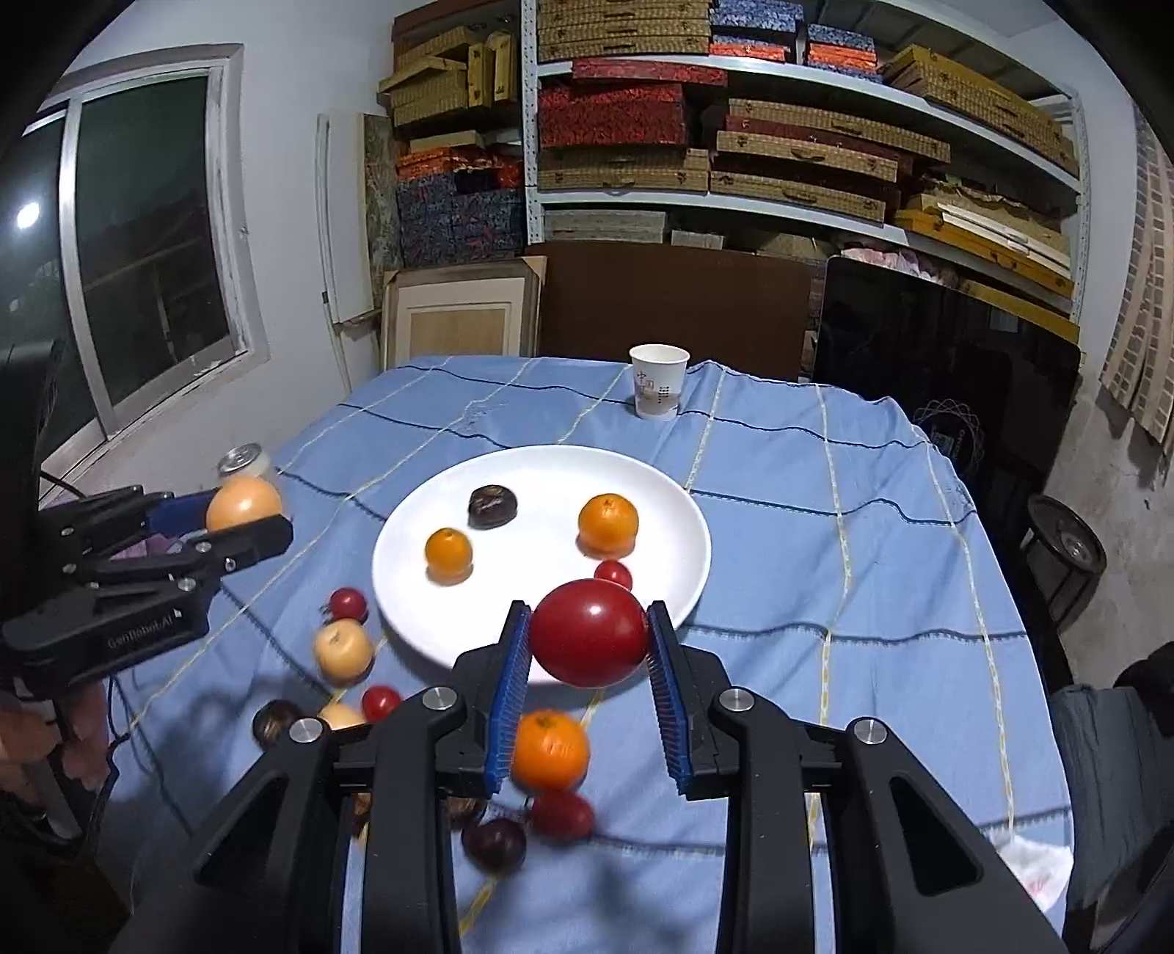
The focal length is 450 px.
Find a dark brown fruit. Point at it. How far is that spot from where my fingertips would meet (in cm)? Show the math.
Where the fingertips would meet: pixel (594, 625), depth ≈ 12.9 cm
Dark brown fruit: pixel (492, 507), depth ≈ 37.6 cm
Forward = object depth − fingertip depth = 37.6 − 12.9 = 24.7 cm
Right of the fingertips ≈ -8.3 cm
Down from the fingertips ≈ -3.1 cm
Distance = √(forward² + right² + down²) = √(24.7² + (-8.3)² + (-3.1)²) = 26.2 cm
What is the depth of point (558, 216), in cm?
125.4
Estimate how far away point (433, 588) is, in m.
0.33
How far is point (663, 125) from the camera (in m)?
0.90
